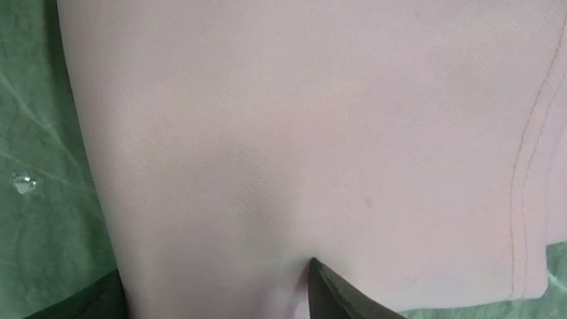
Prompt: side-to-side offset of the pink shirt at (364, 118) from fingertips
A rough figure will do.
Response: right 5 cm

